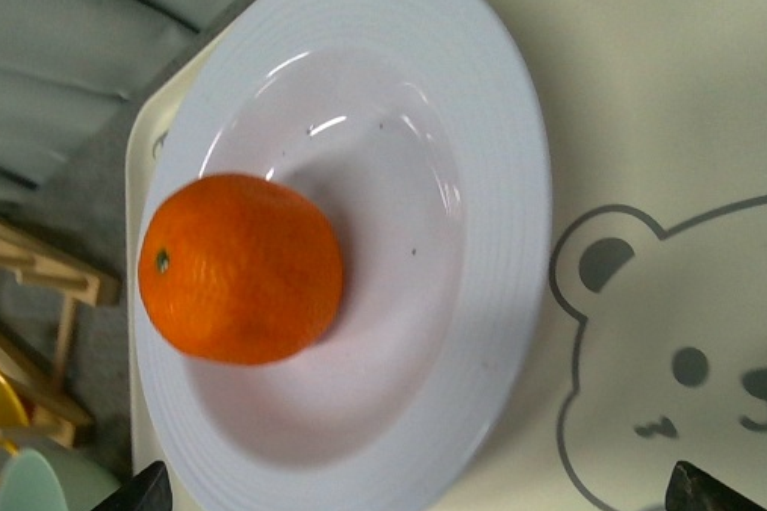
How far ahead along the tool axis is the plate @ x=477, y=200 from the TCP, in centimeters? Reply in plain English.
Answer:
The along-axis distance from the fingertips to the plate @ x=477, y=200 works out to 9.9 centimeters.
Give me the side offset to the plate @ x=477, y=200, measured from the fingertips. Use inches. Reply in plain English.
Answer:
Seen from the wrist camera, the plate @ x=477, y=200 is offset from the fingertips by 1.1 inches to the right.
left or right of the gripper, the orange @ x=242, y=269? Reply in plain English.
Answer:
Aligning the TCP with the orange @ x=242, y=269 requires a shift to the left.
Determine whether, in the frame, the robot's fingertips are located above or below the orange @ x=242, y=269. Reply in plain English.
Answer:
In the frame, the robot's fingertips are below the orange @ x=242, y=269.
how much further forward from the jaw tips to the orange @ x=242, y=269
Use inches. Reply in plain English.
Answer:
In the gripper's forward direction, the gap from the tips to the orange @ x=242, y=269 measures 4.0 inches.
